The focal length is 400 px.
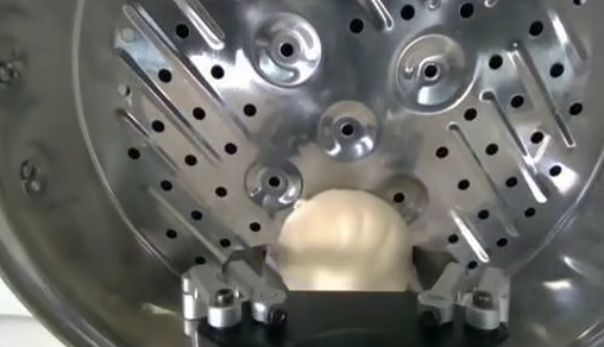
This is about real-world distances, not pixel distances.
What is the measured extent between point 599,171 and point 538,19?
91 millimetres

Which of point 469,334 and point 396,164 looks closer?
point 469,334

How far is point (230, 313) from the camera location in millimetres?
148

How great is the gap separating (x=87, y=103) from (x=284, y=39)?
104mm

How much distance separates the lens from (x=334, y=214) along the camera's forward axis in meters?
0.23

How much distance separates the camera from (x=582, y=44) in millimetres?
181

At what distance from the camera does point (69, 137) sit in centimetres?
19.7

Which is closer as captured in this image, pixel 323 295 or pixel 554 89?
pixel 323 295

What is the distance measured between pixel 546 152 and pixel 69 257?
0.815 feet

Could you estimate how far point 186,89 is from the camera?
8.09 inches

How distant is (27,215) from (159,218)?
74mm

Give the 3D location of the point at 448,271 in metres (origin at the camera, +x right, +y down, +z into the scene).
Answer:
(0.067, 0.045, 0.177)

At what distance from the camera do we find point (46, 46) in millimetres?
172

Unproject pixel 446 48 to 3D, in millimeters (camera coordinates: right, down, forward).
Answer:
(70, -61, 187)

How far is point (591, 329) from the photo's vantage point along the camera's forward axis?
7.21 inches

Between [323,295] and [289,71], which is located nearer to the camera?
[323,295]

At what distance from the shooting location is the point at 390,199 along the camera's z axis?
0.740ft

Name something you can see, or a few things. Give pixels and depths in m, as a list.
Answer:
- perforated tray (295, 96): 0.204 m
